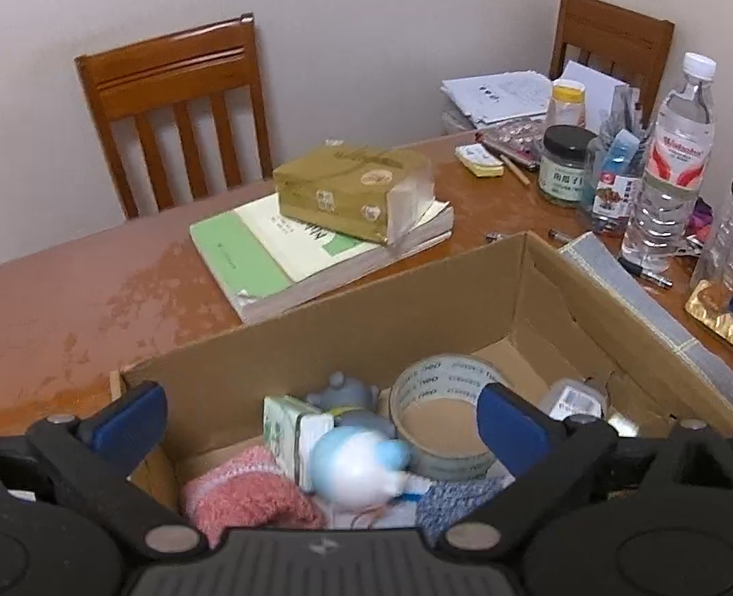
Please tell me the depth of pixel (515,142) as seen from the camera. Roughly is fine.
27 in

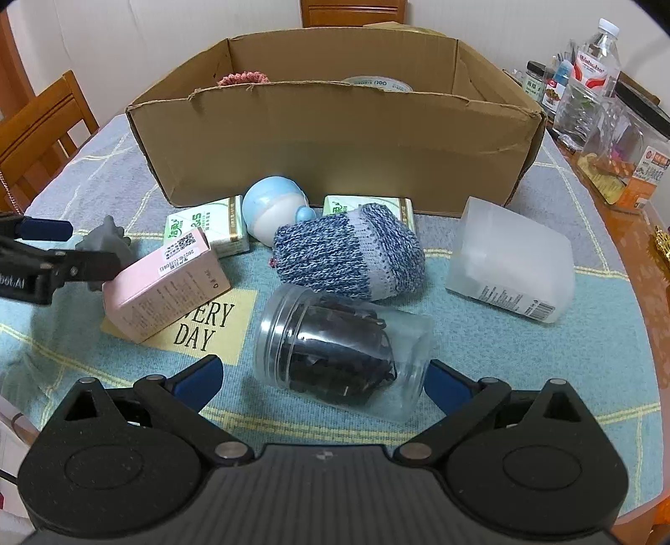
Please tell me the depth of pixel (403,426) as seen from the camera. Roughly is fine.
6 in

